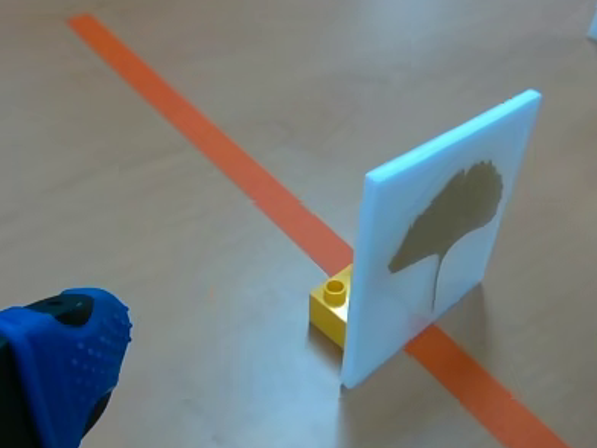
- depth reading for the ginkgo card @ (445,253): 230mm
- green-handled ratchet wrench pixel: green-handled ratchet wrench not found
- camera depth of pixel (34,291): 275mm
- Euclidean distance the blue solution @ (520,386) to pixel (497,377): no blue solution in this image
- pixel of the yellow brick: (332,311)
